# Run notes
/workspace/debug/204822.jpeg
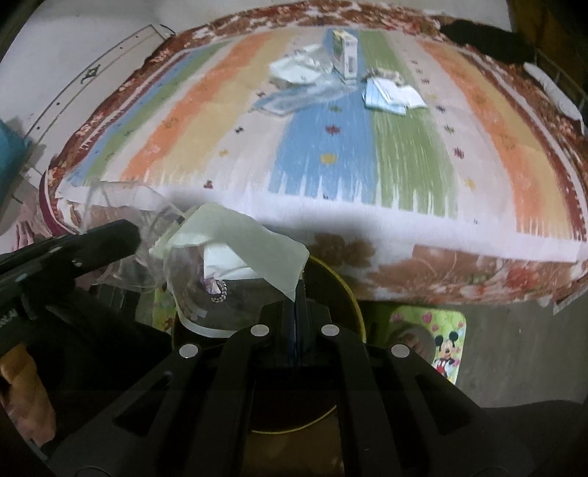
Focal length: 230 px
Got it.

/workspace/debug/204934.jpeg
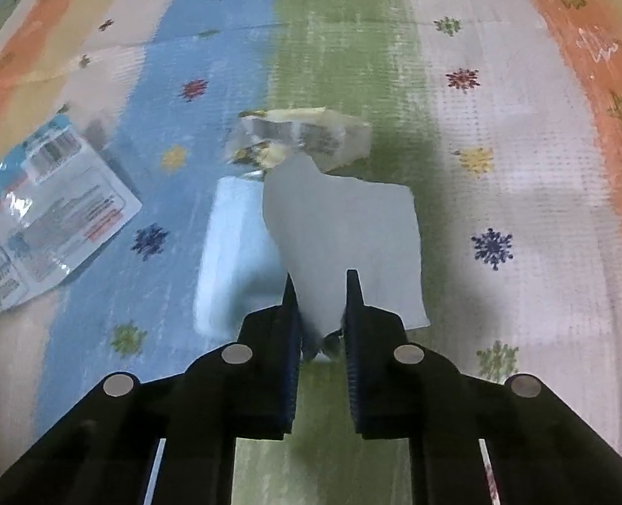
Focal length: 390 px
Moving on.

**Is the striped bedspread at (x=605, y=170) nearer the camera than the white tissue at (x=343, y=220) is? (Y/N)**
N

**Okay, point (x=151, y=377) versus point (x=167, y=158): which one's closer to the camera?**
point (x=151, y=377)

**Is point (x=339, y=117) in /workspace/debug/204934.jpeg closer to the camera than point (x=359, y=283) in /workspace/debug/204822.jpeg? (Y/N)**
Y

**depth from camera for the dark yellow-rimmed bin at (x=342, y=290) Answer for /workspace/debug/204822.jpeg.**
24.8 centimeters

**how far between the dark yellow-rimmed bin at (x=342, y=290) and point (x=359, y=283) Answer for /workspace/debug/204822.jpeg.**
10.8 centimeters

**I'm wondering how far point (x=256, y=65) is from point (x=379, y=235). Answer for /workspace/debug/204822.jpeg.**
52.2 centimeters

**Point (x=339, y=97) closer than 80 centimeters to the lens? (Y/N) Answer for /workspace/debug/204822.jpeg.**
Y

